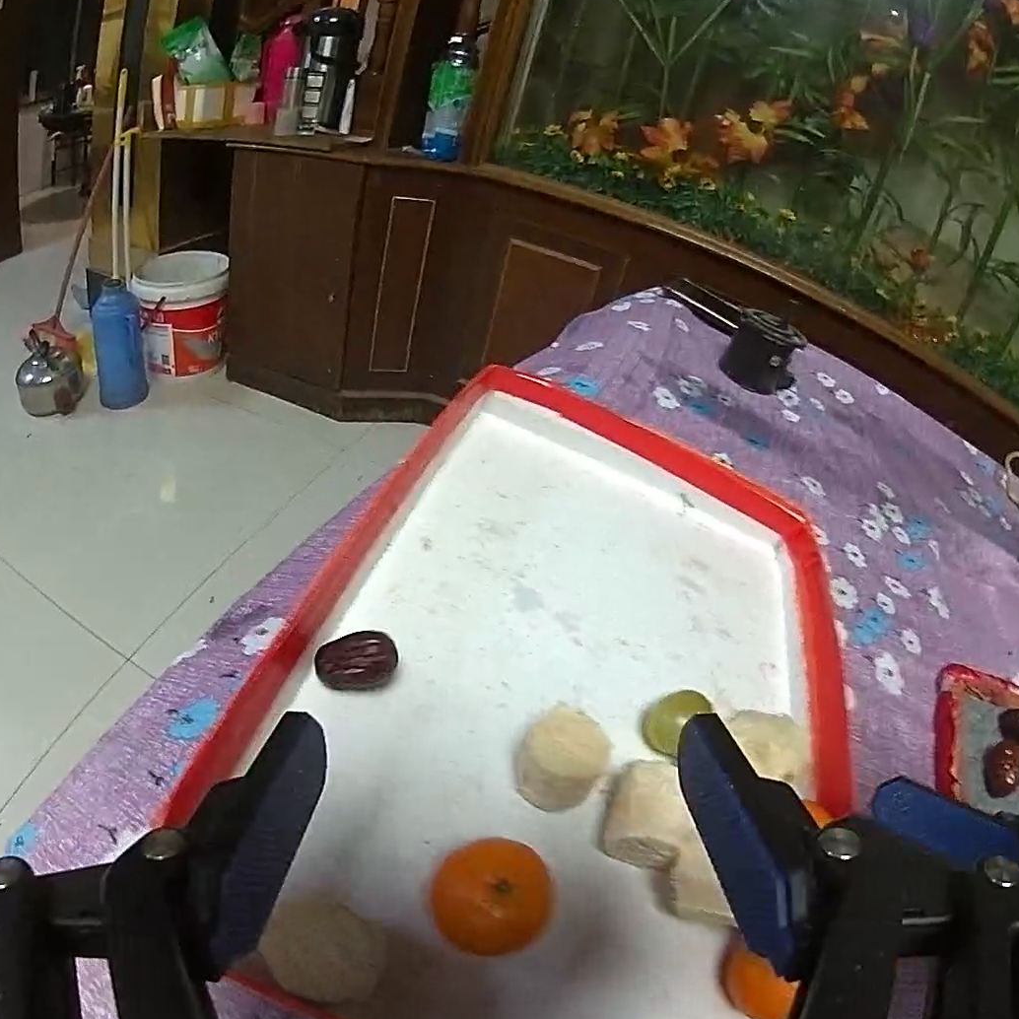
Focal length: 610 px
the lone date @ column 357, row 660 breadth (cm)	2.7
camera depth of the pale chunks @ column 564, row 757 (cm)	17.2
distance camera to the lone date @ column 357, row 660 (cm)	19.0
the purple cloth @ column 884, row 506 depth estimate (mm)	414
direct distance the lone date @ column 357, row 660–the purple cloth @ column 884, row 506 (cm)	42.3
